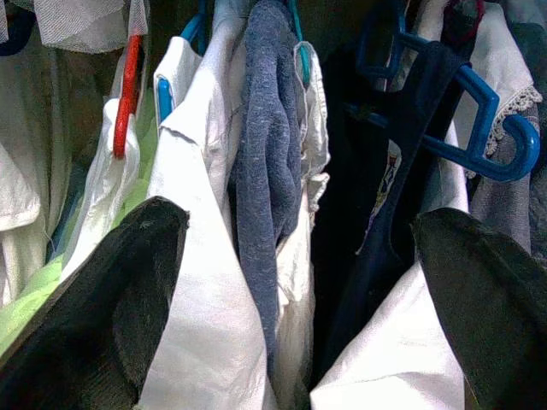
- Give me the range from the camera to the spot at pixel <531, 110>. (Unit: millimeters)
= 240
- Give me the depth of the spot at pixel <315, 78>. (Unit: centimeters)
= 22.9
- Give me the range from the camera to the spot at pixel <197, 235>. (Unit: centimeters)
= 18.1
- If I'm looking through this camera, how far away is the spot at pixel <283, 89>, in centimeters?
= 20.3
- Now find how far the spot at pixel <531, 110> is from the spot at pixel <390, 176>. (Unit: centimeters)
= 10.4
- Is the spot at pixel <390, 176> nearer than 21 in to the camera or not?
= Yes
